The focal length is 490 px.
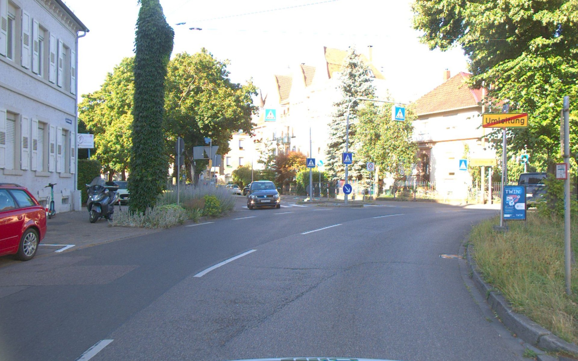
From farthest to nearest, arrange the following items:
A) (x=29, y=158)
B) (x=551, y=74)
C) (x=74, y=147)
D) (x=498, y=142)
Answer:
(x=74, y=147) > (x=29, y=158) > (x=498, y=142) > (x=551, y=74)

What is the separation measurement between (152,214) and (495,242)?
10.1m

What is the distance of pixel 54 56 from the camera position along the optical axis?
20.3 metres

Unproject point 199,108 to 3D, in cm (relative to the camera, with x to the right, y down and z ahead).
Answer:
(-712, -499, 3671)

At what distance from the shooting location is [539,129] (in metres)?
15.4

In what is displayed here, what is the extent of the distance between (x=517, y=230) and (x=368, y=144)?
1193 inches

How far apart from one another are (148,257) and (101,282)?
2043mm

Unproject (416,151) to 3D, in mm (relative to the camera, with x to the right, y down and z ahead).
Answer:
(11279, -2293, 44673)

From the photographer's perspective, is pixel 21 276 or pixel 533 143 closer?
pixel 21 276

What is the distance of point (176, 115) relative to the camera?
35.6 meters

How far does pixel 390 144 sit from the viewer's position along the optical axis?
127 feet

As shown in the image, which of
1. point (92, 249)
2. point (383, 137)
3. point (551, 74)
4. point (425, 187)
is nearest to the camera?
point (92, 249)

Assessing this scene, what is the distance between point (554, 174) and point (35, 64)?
18.7 meters

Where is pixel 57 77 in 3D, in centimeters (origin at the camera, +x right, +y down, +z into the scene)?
(-1010, -409, 2074)

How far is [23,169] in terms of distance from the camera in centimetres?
1739

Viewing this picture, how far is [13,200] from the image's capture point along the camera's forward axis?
9.27 meters

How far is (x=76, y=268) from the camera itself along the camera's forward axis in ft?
26.1

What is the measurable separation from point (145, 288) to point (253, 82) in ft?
113

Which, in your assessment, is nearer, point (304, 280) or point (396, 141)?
point (304, 280)

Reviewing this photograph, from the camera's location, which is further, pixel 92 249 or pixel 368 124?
pixel 368 124

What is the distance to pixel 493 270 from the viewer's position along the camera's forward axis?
697cm

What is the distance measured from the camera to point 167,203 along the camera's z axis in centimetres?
1653

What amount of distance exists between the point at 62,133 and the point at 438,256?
18.1 meters
